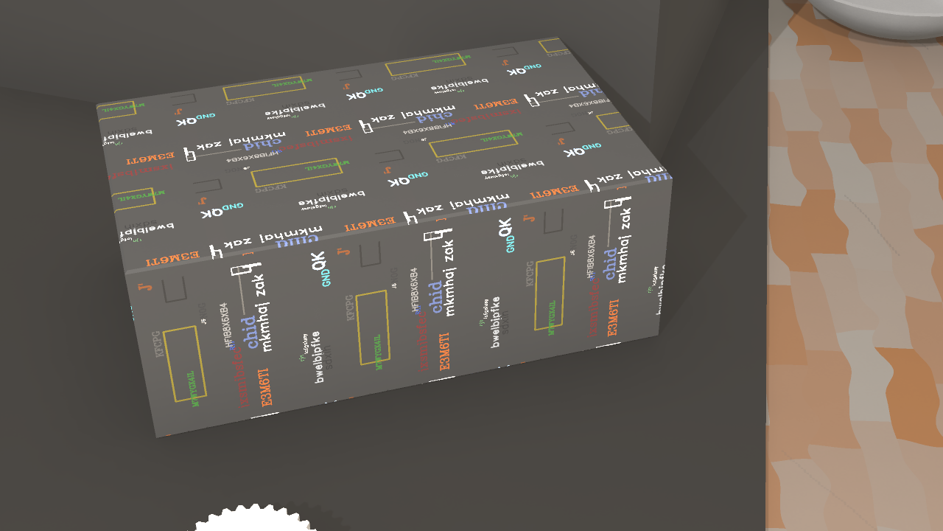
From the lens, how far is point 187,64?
0.558 meters

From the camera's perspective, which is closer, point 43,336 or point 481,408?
point 481,408

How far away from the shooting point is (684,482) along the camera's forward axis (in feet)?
1.303

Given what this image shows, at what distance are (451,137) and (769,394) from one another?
130 millimetres

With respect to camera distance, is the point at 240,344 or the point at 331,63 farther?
the point at 331,63

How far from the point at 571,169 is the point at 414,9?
0.123 meters

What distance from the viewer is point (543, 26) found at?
0.495 metres

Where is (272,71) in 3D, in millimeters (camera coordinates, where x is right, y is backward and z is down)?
(-80, -546, -78)

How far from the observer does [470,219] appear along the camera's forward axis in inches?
15.83

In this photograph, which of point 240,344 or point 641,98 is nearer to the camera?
point 240,344

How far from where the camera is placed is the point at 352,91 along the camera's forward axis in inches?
18.16

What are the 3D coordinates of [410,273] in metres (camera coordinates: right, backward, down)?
(-0.018, -0.407, 0.003)

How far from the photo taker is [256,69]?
0.548 metres

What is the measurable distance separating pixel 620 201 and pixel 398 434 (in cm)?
9.8

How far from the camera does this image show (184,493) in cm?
39.5

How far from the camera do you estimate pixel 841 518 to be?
388 mm
